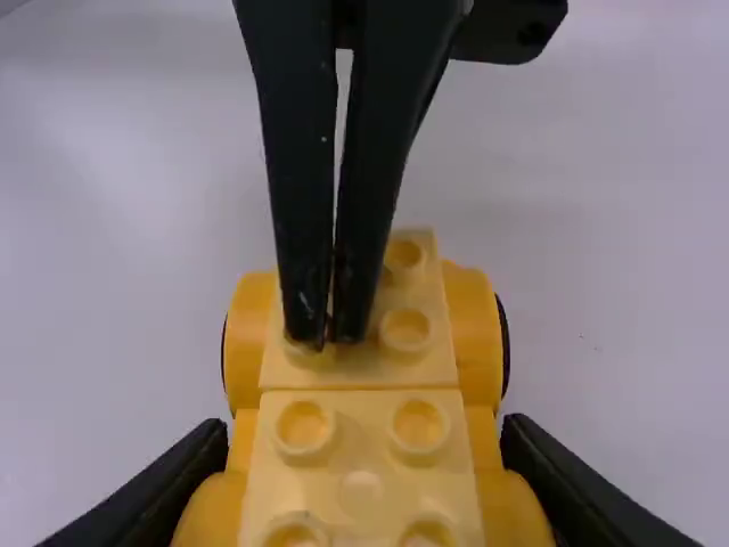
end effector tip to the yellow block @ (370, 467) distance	34 millimetres
